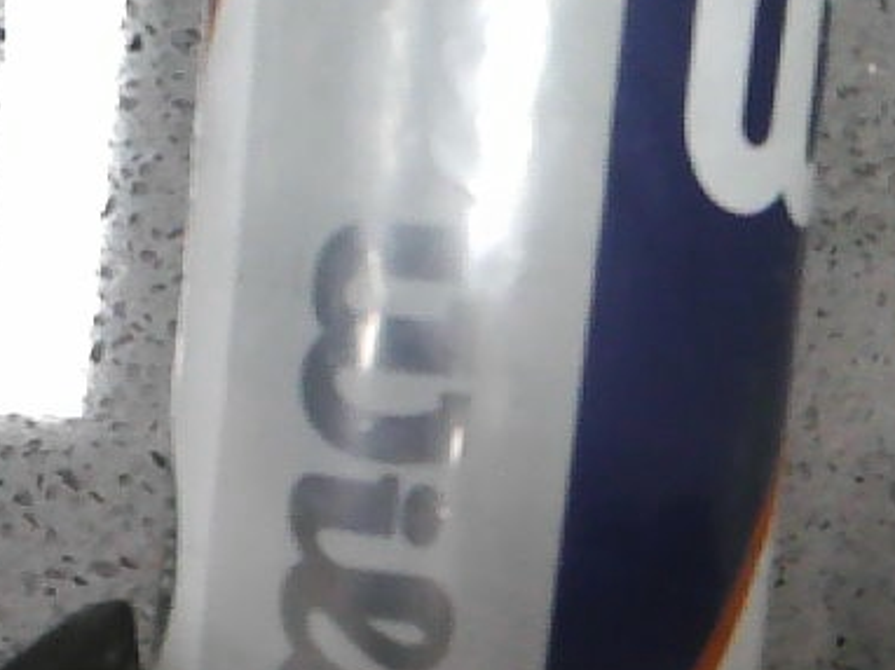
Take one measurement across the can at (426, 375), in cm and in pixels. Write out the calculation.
True size: about 4.9 cm
Opposite edges: (178, 352), (784, 409)
Apparent size = sqrt((784 - 178)^2 + (409 - 352)^2) = 609 px
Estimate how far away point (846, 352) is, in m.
0.192
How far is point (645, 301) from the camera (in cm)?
8.4
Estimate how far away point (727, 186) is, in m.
0.086
